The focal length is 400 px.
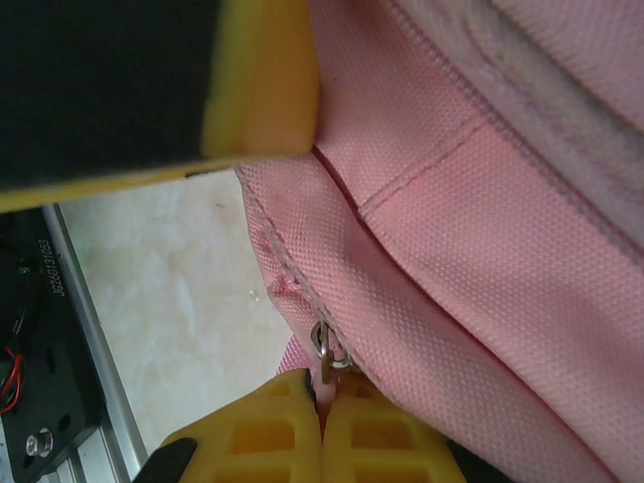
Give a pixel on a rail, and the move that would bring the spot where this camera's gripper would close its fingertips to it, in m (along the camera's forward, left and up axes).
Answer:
(96, 336), offset (0.117, 0.122, -0.013)

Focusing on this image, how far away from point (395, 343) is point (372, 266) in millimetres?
14

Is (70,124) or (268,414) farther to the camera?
(268,414)

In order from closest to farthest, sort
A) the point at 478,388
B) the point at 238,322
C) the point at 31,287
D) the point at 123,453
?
the point at 478,388 → the point at 238,322 → the point at 123,453 → the point at 31,287

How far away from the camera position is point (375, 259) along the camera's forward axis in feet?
0.228

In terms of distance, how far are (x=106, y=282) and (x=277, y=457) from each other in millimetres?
189

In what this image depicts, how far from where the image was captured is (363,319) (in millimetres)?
65

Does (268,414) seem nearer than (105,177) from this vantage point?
No

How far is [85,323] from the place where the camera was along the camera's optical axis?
0.709 feet

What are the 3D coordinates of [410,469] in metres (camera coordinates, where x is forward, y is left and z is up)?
(0.058, -0.013, -0.033)

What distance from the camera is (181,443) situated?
0.205 feet

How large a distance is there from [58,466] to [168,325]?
108 mm

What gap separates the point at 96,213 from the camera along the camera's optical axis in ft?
0.747

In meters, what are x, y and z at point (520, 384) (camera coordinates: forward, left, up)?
(0.062, -0.031, -0.022)

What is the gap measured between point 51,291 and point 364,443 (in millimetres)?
224

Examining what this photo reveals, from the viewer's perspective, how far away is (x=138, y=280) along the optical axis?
0.200 m

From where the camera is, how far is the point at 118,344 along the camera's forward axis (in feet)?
0.653

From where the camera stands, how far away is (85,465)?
198 mm
